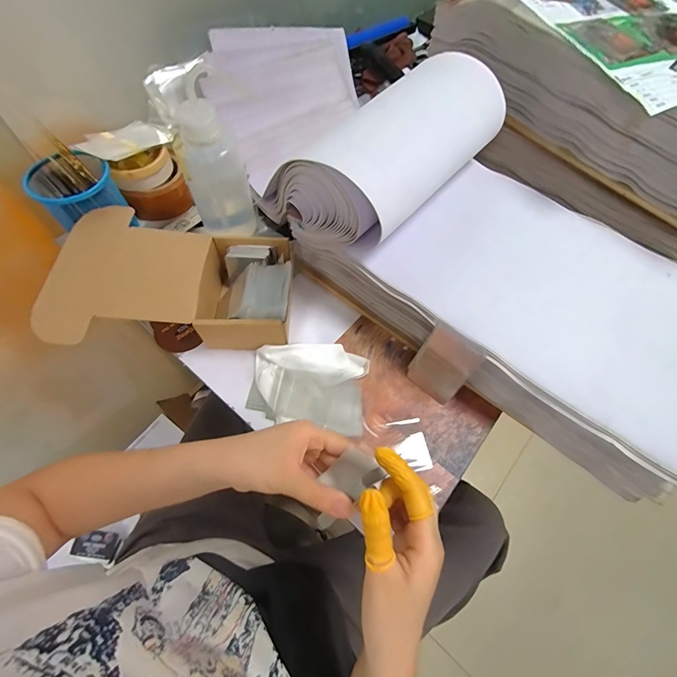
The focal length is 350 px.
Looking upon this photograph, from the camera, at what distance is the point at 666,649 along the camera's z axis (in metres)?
0.890

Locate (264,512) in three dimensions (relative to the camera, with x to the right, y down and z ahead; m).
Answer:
(-0.128, 0.300, 0.608)

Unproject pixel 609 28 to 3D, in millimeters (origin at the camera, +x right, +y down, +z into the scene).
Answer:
(319, -365, 414)

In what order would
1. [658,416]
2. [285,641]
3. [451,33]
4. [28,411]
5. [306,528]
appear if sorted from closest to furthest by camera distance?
[658,416], [285,641], [451,33], [306,528], [28,411]

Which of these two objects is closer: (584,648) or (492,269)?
(492,269)

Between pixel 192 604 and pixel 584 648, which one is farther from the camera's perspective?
pixel 584 648

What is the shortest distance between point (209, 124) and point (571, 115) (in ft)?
1.395

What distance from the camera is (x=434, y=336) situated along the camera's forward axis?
376 mm

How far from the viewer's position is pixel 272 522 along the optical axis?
1.998 ft

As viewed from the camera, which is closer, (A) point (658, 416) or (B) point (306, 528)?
(A) point (658, 416)

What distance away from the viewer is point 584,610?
994mm

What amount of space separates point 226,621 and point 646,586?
1.292m

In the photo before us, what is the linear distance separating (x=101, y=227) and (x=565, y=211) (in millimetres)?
569

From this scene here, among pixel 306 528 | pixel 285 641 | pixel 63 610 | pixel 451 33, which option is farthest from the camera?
pixel 306 528

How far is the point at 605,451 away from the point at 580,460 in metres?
0.027

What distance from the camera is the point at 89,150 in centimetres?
43.4

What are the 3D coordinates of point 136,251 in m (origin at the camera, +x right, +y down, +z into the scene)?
(-0.229, -0.099, 0.399)

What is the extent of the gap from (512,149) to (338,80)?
0.307 m

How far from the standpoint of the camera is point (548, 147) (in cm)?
46.7

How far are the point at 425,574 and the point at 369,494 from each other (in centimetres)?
7.1

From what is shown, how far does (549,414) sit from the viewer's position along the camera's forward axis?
1.137ft

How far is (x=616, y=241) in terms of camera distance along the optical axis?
1.389ft

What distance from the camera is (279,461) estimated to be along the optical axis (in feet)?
0.939
